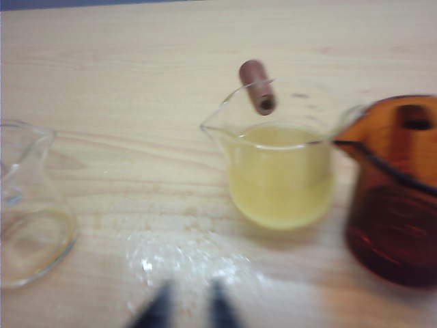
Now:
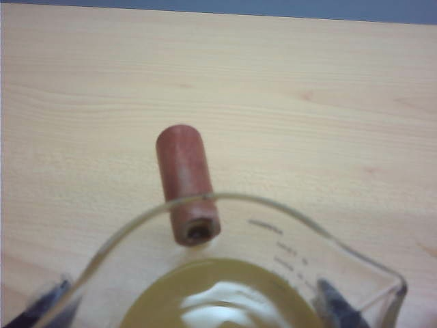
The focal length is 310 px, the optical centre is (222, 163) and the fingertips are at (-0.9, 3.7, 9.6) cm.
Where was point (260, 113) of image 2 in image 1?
[289, 64]
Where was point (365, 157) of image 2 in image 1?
[363, 84]
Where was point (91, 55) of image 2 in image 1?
[162, 38]
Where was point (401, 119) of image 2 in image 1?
[395, 60]
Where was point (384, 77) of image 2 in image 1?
[388, 33]
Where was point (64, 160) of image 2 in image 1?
[163, 99]
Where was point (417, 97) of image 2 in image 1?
[411, 45]
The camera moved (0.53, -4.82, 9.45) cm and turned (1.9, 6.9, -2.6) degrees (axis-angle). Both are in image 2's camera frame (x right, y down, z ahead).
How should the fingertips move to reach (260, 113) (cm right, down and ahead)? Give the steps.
In image 1: (289, 64)
Lens distortion: small
With the camera's turn undone = (289, 64) rotated by (-1.9, -6.9, 2.6) degrees = (254, 79)
Disparity in y = 79 - 113 = -34 px
Pixels from centre = 79 - 163 = -84 px
Depth = (focal length * move down - pixels from centre * move ahead) / disparity = (310 * (-4.82) - (-84) * 9.45) / (-34) = (-1494.2 - (-793.8)) / (-34) = -700.4 / (-34) = 20.6 cm
Right of the camera = (x - centre x) * depth / focal length = (260 - 222) * 20.6 / 310 = 2.5 cm
Down from the camera = (y - centre y) * depth / focal length = (113 - 163) * 20.6 / 310 = -3.3 cm
Offset = (right, down, depth) - fingertips = (2.5, -3.3, 20.6) - (-0.9, 3.7, 9.6) = (3.4, -7.0, 11.0) cm
Is that point where the fingertips would close? no
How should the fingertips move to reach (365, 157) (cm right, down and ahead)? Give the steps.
In image 1: (363, 84)
Lens distortion: small
With the camera's turn undone = (363, 84) rotated by (-1.9, -6.9, 2.6) degrees = (322, 103)
Disparity in y = 103 - 157 = -54 px
Pixels from centre = 103 - 163 = -60 px
Depth = (focal length * move down - pixels from centre * move ahead) / disparity = (310 * (-4.82) - (-60) * 9.45) / (-54) = (-1494.2 - (-567)) / (-54) = -927.2 / (-54) = 17.2 cm
Right of the camera = (x - centre x) * depth / focal length = (365 - 222) * 17.2 / 310 = 7.9 cm
Down from the camera = (y - centre y) * depth / focal length = (157 - 163) * 17.2 / 310 = -0.3 cm
Offset = (right, down, depth) - fingertips = (7.9, -0.3, 17.2) - (-0.9, 3.7, 9.6) = (8.8, -4.0, 7.6) cm
Is that point where the fingertips would close? no
